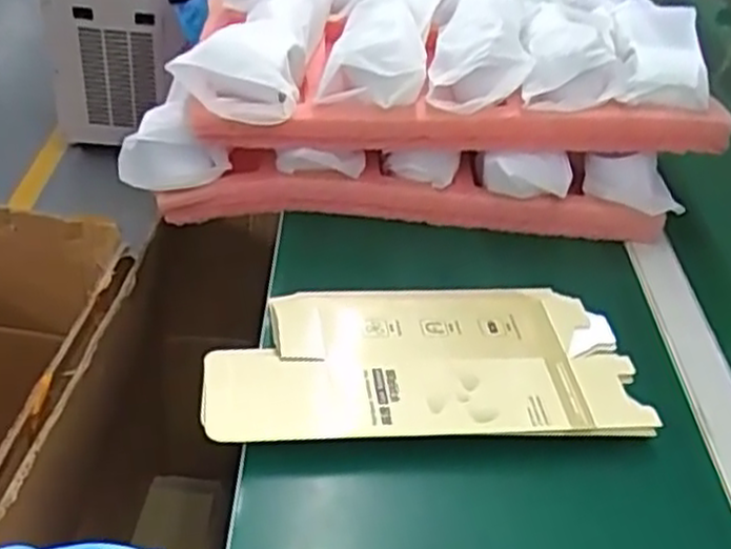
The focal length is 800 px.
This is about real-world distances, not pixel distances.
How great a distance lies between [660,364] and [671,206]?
0.159 meters

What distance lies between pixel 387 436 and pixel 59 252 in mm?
634

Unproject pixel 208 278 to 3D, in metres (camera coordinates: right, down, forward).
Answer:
(-0.204, 0.005, 1.044)

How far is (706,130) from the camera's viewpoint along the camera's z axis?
2.109ft

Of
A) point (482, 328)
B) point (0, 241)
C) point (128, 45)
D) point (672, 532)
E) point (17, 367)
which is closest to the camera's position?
point (672, 532)

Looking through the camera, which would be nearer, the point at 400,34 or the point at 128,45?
the point at 400,34

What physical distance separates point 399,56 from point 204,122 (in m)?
0.155

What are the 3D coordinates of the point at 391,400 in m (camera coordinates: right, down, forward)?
(0.016, 0.077, 0.491)

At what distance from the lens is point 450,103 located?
622 mm

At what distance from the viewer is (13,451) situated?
0.709 m

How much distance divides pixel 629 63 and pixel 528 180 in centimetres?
12.4

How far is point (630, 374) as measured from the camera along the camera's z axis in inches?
21.12

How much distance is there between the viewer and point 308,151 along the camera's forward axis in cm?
63.8

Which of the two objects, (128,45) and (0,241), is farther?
(128,45)

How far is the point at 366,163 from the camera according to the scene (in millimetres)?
657

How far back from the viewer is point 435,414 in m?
0.487

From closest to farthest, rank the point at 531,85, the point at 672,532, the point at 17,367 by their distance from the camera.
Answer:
1. the point at 672,532
2. the point at 531,85
3. the point at 17,367

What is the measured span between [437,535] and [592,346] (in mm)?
185

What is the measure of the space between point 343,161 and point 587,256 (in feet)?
0.734

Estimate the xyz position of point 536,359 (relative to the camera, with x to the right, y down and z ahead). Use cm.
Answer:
(11.3, 5.6, 53.0)

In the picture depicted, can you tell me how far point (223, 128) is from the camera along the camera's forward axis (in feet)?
1.988

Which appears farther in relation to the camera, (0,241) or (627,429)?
(0,241)

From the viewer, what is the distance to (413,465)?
0.478 meters
